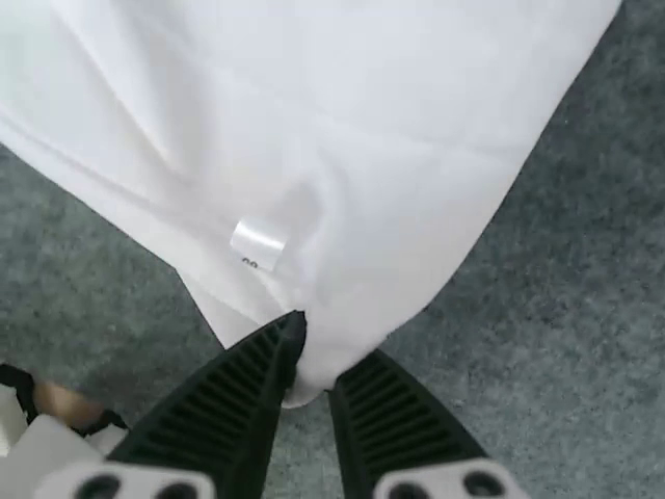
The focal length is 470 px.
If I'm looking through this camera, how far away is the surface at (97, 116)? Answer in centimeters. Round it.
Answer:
Somewhere near 16 centimeters.
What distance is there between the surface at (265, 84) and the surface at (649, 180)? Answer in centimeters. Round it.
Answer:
Close to 15 centimeters.
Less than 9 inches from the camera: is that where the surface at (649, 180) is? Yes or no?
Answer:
Yes.
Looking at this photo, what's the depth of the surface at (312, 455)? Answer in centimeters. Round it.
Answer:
The depth is 24 centimeters.
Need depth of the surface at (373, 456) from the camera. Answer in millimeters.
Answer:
It's about 85 millimeters away.
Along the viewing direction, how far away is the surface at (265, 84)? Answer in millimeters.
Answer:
162 millimeters, roughly.
